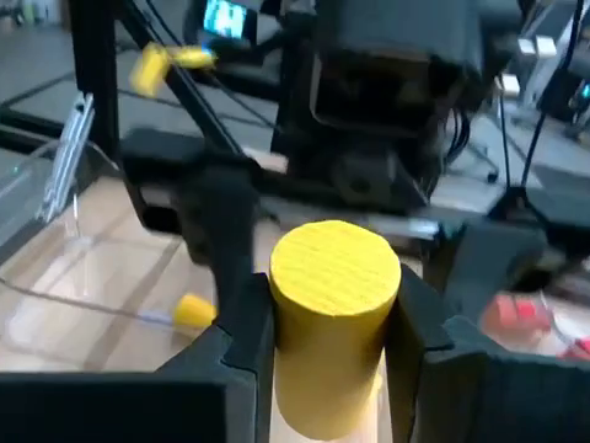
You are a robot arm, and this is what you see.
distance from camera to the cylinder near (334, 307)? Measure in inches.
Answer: 3.2 inches.
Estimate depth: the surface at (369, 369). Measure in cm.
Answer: 8.3 centimeters.
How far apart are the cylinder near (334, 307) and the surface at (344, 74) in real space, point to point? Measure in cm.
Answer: 8.0 centimeters.
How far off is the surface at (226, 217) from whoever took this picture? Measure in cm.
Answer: 14.3 centimeters.
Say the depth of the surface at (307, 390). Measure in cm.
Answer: 9.7 centimeters.
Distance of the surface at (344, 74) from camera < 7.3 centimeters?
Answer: No.
